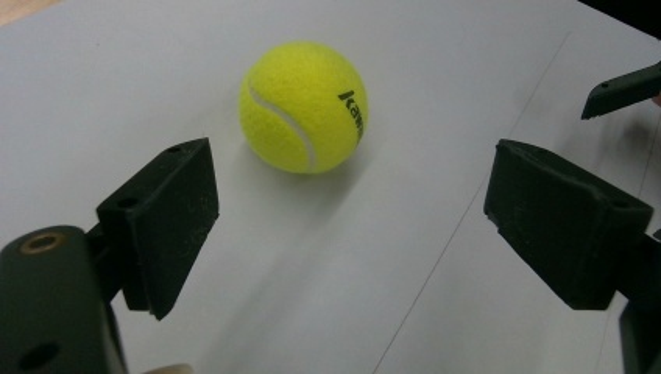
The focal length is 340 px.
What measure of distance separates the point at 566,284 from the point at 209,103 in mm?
199

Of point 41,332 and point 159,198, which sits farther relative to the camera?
point 159,198

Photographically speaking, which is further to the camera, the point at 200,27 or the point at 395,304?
the point at 200,27

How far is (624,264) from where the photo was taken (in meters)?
0.069

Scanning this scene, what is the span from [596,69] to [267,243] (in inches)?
12.56

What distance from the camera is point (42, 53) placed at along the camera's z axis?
0.209 metres

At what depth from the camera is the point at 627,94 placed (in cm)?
19.8

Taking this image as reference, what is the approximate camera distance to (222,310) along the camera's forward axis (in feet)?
0.508

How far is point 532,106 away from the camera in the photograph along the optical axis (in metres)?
0.256

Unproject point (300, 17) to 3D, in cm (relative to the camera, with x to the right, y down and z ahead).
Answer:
(-2.4, -13.1, 26.1)

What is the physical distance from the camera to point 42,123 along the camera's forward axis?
186 mm

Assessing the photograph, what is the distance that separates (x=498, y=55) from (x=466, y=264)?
0.190 meters

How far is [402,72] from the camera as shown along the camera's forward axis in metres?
0.251

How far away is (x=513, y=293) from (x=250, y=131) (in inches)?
6.40

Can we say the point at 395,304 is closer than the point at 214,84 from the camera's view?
Yes

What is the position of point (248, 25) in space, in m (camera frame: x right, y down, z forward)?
(-0.060, -0.119, 0.248)

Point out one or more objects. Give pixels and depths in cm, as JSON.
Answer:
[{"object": "ball", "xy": [303, 108], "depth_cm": 14.6}, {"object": "white table", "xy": [435, 63], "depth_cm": 26.2}]

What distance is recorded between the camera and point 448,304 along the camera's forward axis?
0.569 ft
